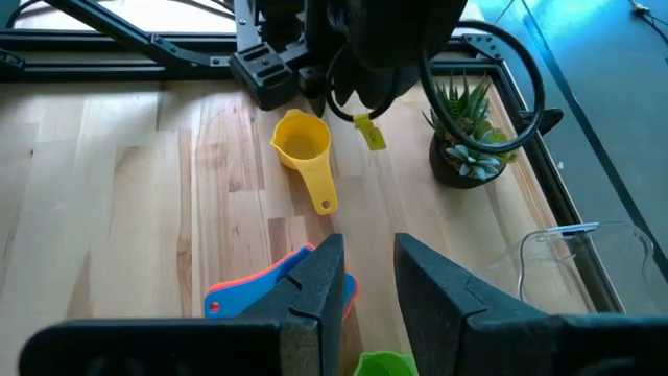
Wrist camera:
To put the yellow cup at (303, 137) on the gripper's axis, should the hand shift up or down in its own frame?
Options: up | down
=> down
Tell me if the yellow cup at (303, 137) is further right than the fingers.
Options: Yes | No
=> No
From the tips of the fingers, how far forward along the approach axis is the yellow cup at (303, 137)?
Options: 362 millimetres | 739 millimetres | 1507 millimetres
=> 362 millimetres
